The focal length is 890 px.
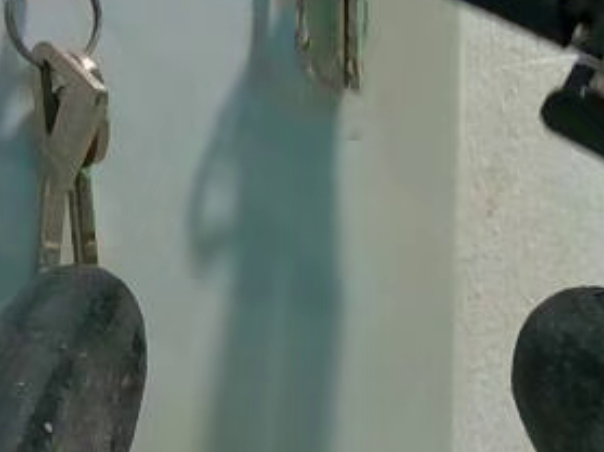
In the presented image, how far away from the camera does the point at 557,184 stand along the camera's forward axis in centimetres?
29.7

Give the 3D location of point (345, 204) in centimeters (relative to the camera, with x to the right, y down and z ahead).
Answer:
(1.2, -0.6, 24.4)

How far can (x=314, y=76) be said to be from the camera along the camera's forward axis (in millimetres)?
231

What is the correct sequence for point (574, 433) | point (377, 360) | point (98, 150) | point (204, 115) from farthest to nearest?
point (377, 360) → point (204, 115) → point (98, 150) → point (574, 433)

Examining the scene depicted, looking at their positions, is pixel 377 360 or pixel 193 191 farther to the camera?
pixel 377 360

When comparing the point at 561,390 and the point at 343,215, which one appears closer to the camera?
the point at 561,390

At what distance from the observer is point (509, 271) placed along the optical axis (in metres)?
0.291

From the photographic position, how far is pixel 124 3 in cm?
20.0

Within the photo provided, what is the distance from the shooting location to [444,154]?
0.862 ft

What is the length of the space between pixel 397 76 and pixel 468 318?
84 millimetres

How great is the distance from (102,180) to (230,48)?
0.149 ft

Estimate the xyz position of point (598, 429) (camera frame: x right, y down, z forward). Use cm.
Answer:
(2.9, 2.0, 8.6)

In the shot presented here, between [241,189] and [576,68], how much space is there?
0.089 metres

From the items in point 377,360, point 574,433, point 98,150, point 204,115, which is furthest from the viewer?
point 377,360

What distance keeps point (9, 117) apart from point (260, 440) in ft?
0.366

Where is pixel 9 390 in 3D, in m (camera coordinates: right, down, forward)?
(-0.024, 0.013, 0.070)

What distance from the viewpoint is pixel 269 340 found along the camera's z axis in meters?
0.239

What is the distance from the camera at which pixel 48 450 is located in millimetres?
66

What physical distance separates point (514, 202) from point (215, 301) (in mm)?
111

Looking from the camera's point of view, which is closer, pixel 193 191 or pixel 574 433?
pixel 574 433

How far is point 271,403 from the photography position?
0.797 feet

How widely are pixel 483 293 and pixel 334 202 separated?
7.1 centimetres

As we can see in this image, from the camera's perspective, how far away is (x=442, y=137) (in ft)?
0.857
